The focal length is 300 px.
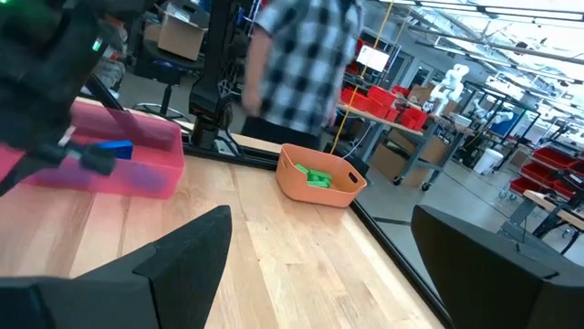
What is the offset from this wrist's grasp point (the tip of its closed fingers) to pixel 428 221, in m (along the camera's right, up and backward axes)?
(0.033, 0.000, 0.014)

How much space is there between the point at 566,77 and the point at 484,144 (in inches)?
54.89

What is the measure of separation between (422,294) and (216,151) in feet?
1.66

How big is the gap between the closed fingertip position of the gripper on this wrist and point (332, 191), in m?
0.56

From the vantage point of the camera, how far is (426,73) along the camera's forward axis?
494.2cm

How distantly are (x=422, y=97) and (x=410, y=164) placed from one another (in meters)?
0.79

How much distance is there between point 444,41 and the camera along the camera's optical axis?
4.81 meters

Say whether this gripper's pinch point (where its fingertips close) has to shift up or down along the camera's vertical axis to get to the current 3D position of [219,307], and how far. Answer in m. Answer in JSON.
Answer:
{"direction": "down", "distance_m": 0.152}

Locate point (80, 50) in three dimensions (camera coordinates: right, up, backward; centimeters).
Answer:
(-19.2, 10.4, -26.3)

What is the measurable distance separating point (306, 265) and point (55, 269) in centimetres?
32.7

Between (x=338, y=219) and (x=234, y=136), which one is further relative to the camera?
(x=234, y=136)

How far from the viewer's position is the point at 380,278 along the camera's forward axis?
528 millimetres

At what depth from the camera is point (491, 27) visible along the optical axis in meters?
4.57

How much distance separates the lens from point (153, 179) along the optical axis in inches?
18.16

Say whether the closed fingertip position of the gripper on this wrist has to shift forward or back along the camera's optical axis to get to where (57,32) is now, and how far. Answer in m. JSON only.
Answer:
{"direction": "forward", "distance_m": 0.138}

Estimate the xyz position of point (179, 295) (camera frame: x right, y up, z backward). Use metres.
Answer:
(-0.027, -0.030, -0.069)

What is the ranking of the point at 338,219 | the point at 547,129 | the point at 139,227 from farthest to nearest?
the point at 547,129, the point at 338,219, the point at 139,227

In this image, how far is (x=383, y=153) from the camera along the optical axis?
3.78m

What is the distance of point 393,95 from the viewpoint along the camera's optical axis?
2856mm

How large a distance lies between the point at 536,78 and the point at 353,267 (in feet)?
18.35

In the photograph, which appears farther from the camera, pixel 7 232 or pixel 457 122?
pixel 457 122

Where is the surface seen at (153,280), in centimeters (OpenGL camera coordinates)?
(-2.8, -2.3, -5.8)

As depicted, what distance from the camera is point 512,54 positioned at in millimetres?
4586

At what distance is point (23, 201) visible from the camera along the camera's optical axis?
374 mm

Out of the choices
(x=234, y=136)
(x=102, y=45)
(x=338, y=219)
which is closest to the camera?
(x=102, y=45)

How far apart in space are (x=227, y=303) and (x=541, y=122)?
569.4 centimetres

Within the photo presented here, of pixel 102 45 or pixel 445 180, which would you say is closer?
pixel 102 45
